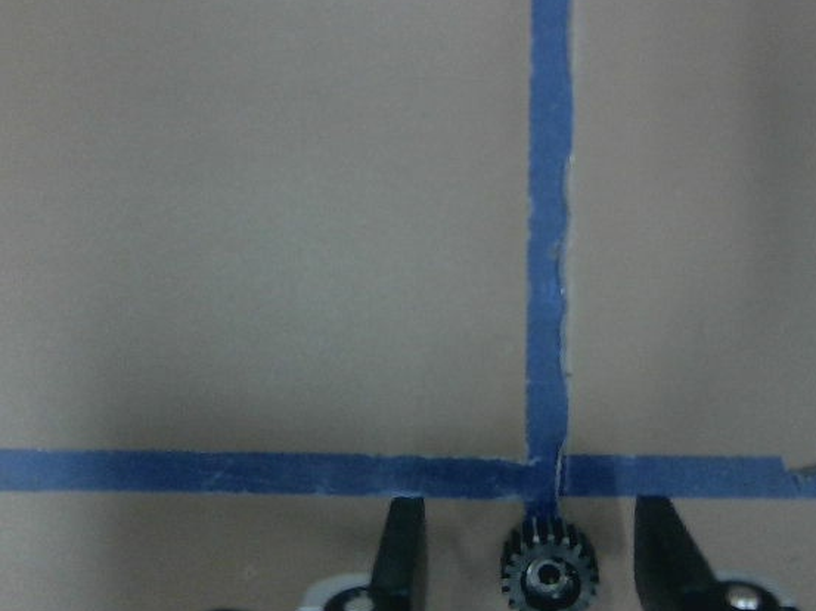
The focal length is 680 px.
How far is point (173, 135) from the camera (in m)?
0.160
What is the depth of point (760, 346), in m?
0.158
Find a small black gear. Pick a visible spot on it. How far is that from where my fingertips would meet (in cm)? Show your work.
Where the fingertips would meet: at (529, 534), depth ≈ 16.0 cm
Small black gear: at (549, 560), depth ≈ 15.4 cm
Forward = object depth - fingertip depth = 15.4 - 16.0 = -0.6 cm
Right of the fingertips ≈ 0.4 cm
Down from the fingertips ≈ 0.4 cm
Total distance = √(forward² + right² + down²) = √((-0.6)² + 0.4² + 0.4²) = 0.8 cm
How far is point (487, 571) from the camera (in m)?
0.163
